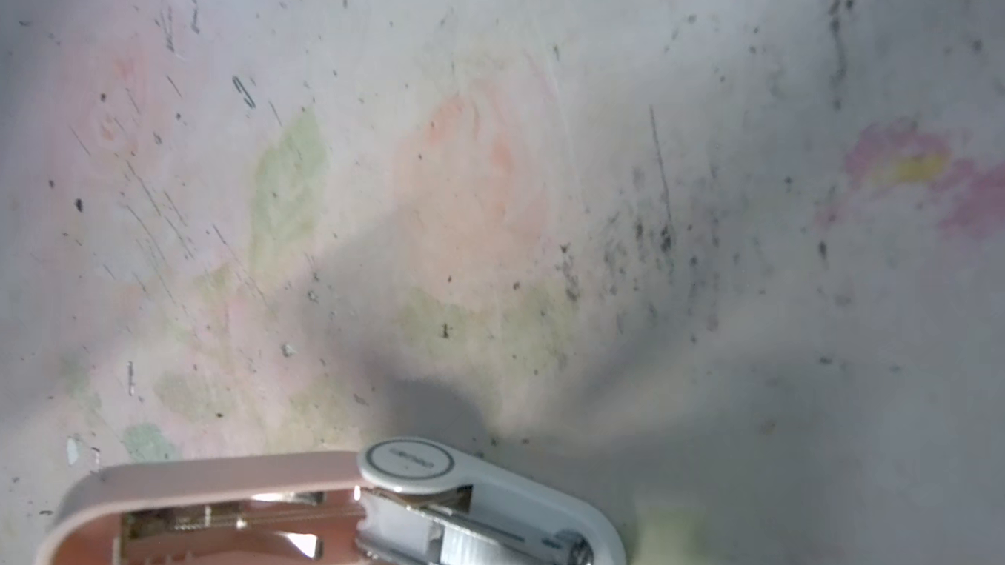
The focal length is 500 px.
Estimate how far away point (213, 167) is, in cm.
16.2
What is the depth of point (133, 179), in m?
0.18
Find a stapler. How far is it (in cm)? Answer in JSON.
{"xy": [405, 515], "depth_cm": 10.7}
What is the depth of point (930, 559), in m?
0.09
